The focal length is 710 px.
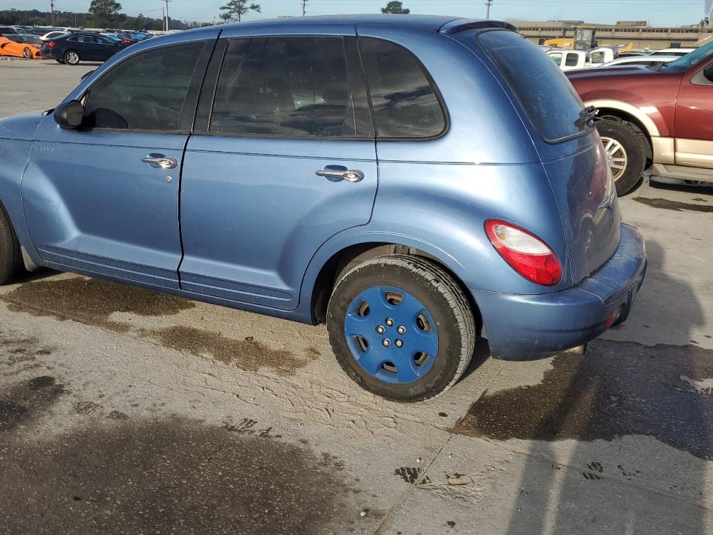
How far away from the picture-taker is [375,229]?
3.24 m

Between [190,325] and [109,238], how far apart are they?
712 millimetres

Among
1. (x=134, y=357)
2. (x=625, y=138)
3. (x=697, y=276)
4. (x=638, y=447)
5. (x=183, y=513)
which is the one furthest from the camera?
(x=625, y=138)

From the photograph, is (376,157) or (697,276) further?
(697,276)

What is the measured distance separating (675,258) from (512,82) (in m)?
3.22

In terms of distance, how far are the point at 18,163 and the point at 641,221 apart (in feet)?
17.9

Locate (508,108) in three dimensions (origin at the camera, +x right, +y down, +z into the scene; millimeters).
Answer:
(667, -700, 3127)

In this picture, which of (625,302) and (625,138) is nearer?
(625,302)

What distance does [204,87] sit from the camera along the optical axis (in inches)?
148

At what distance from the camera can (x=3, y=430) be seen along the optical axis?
123 inches

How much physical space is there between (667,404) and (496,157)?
1.55 meters

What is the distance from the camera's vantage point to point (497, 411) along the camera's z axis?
3.43 metres

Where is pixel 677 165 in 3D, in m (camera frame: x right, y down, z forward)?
(3.34, -1.06, 7.46)

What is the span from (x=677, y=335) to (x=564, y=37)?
70.6 metres

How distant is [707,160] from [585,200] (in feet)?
15.4

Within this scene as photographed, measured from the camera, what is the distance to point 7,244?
4517 millimetres

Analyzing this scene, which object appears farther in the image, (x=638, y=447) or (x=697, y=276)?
(x=697, y=276)

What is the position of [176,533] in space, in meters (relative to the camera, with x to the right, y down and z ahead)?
(-0.64, 0.94, 2.54)

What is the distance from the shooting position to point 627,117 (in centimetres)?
767

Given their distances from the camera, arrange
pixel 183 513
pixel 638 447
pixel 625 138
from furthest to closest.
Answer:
1. pixel 625 138
2. pixel 638 447
3. pixel 183 513

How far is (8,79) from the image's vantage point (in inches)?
868

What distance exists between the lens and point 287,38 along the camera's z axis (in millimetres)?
3601

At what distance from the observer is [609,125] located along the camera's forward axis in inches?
298
